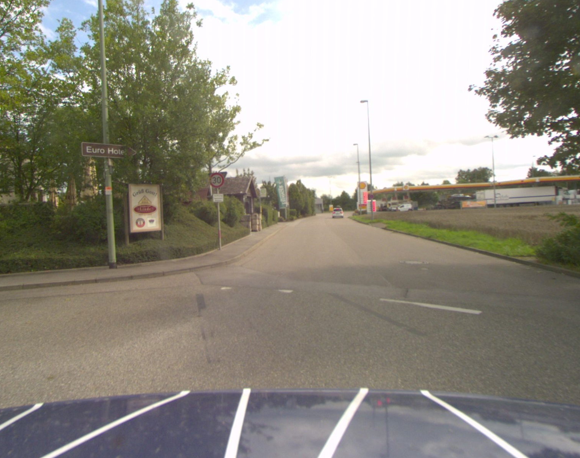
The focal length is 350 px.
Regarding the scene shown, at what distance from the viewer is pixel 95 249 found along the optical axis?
354 inches

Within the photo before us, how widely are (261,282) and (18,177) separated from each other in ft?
67.5

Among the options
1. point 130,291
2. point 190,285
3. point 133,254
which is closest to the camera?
point 130,291

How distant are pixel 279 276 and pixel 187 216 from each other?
6.24 meters

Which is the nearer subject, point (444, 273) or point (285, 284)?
point (285, 284)

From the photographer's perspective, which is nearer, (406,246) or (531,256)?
(531,256)

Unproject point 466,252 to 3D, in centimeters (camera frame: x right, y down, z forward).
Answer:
(639, 83, 1391)

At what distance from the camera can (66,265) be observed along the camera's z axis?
8132mm

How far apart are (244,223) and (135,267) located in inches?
474

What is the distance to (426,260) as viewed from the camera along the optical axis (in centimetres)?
1213

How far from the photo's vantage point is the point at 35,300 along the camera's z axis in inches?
256

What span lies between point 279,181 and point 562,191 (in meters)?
59.5

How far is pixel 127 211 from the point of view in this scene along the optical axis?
30.0 ft

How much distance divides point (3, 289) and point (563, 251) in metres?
13.3

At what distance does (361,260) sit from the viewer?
1218 cm

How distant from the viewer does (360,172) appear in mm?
59224

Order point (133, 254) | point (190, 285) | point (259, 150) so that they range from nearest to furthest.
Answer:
1. point (190, 285)
2. point (133, 254)
3. point (259, 150)

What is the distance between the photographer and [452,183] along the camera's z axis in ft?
274

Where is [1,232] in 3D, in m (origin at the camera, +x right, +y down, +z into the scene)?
(-7.68, 0.09, 8.29)

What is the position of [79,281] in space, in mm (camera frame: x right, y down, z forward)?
(-5080, 1268, 7758)

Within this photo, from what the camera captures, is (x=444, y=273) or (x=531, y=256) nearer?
(x=444, y=273)

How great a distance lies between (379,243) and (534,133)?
869 centimetres

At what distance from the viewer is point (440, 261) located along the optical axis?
11966 millimetres
